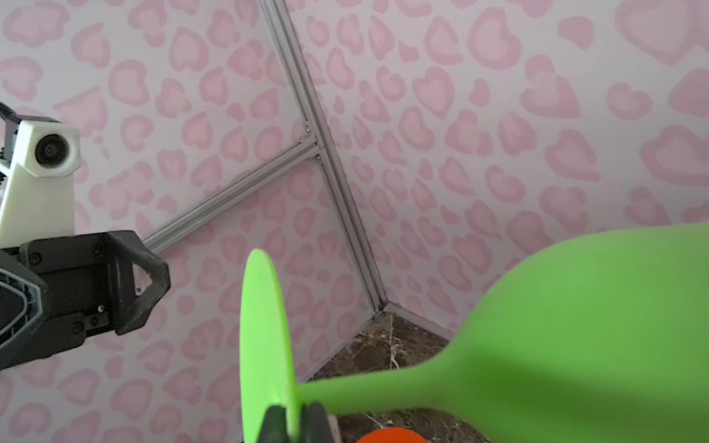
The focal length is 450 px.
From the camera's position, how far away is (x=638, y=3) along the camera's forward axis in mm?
450

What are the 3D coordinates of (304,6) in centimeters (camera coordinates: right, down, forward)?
(-9.3, -36.3, 76.9)

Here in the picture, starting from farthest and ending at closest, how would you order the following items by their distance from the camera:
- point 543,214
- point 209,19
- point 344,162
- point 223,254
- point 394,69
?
point 344,162 → point 223,254 → point 209,19 → point 394,69 → point 543,214

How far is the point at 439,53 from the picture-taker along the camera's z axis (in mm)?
631

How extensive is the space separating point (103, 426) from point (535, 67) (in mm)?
843

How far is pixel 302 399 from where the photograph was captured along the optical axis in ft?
0.354

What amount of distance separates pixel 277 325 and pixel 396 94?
667mm

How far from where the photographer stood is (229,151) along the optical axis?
32.05 inches

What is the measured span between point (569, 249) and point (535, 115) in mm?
493

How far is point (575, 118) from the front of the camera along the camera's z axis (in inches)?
21.68

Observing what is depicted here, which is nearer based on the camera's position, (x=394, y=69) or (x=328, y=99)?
(x=394, y=69)

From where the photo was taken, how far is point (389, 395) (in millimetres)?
120

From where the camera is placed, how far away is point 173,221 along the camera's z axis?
2.430 ft

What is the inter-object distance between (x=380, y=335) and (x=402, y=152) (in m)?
0.384

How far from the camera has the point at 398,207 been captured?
0.872m

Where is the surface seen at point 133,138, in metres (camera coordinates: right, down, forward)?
(-0.375, -0.131, 0.703)

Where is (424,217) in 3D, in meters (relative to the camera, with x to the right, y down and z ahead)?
(0.117, -0.011, 0.831)

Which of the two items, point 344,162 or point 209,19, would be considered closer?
point 209,19

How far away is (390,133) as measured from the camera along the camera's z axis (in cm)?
78.3

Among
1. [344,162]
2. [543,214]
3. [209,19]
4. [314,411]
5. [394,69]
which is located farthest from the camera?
[344,162]

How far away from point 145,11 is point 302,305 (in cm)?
62.4

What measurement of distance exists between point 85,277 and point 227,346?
629 mm

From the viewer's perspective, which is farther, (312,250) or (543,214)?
(312,250)
